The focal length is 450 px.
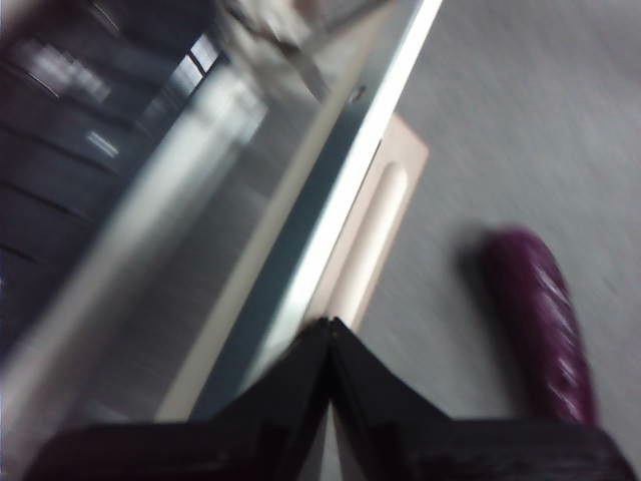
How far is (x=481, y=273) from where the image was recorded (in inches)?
11.42

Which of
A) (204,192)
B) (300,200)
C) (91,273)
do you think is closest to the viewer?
(300,200)

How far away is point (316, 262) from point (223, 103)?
0.656ft

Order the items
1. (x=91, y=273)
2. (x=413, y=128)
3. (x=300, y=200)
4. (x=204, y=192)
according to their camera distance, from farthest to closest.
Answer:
(x=413, y=128)
(x=204, y=192)
(x=91, y=273)
(x=300, y=200)

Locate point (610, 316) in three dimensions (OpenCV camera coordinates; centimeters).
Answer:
(17.6, 4.7, 28.6)

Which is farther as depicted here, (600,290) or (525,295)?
(600,290)

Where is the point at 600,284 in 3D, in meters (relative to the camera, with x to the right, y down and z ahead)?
(0.174, 0.027, 0.292)

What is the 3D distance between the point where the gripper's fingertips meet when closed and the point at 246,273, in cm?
3.6

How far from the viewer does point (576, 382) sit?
9.71 inches

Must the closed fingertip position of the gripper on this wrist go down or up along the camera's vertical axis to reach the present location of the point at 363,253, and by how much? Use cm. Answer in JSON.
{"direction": "up", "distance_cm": 2.6}

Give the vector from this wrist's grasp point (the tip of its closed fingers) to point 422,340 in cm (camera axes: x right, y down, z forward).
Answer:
(5.6, 3.0, 15.1)

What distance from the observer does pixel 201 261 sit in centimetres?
27.8

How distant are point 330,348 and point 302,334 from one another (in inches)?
0.51

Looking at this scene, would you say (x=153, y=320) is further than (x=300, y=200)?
Yes

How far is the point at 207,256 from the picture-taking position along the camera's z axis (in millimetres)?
280

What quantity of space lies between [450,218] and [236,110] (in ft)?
0.510

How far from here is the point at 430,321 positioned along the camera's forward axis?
27.8 centimetres

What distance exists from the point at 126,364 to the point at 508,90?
1.034ft

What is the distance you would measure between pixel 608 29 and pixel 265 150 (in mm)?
292

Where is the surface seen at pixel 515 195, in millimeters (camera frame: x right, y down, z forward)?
(126, -31, 308)

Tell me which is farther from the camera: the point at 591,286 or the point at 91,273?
the point at 591,286

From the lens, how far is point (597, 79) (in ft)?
1.132

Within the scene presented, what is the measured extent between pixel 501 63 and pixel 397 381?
1.059 ft

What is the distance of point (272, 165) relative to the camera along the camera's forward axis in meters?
0.299

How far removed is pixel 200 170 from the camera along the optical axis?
0.278m

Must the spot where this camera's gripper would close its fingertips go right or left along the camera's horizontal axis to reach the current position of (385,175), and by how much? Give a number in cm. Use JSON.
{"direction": "right", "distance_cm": 1.8}

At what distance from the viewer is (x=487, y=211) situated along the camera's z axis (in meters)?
0.303
